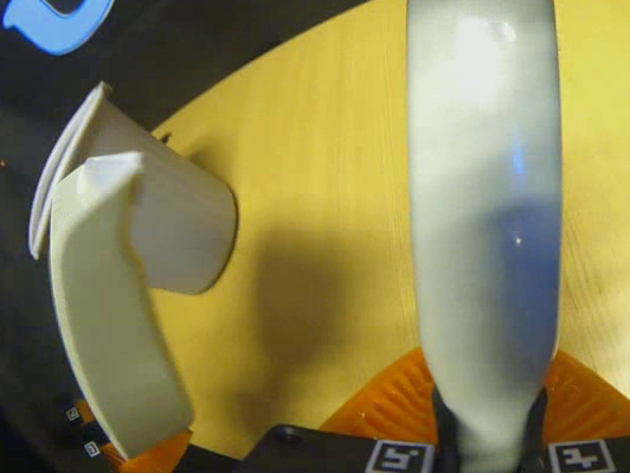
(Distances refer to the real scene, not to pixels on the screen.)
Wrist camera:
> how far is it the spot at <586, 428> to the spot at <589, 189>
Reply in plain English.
approx 10.1 inches
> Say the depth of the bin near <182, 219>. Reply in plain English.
16.8 inches, roughly.
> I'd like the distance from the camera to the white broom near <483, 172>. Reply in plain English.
The white broom near <483, 172> sits about 3.0 inches away.
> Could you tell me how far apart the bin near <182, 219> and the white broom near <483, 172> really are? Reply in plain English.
That's roughly 15.8 inches.
